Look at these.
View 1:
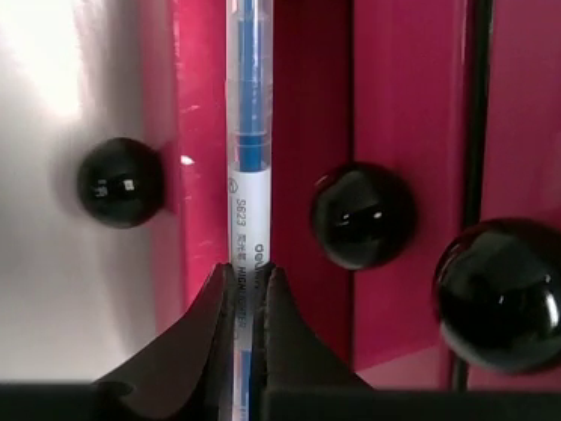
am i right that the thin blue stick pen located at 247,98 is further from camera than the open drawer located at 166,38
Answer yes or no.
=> no
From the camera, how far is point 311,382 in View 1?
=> That's 7.9 centimeters.
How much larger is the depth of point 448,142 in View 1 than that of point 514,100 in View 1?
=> I'd say 2.1 centimeters.
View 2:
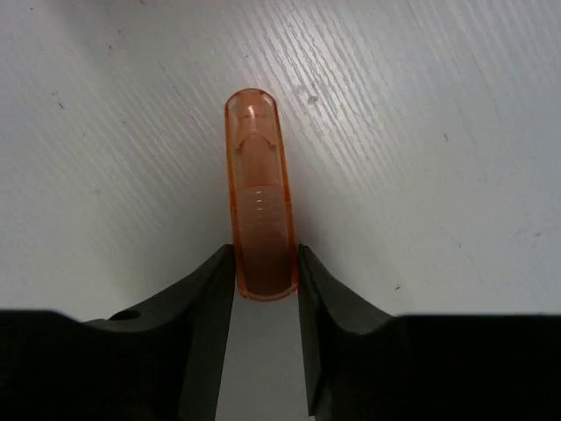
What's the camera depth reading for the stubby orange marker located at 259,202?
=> Depth: 13.5 centimeters.
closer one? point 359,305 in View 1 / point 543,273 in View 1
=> Point 543,273 in View 1 sits closer.
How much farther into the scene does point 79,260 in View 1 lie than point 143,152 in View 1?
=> By about 4.1 centimeters.
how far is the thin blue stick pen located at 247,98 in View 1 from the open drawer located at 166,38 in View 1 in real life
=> 6.4 centimeters
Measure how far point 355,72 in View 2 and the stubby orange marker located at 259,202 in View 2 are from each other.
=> Around 6.3 centimeters, point to point.
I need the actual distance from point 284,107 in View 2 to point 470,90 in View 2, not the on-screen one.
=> Estimated: 7.5 centimeters.
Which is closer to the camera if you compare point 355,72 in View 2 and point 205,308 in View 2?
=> Point 205,308 in View 2, I think.
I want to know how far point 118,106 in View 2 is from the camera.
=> The depth is 13.7 centimeters.
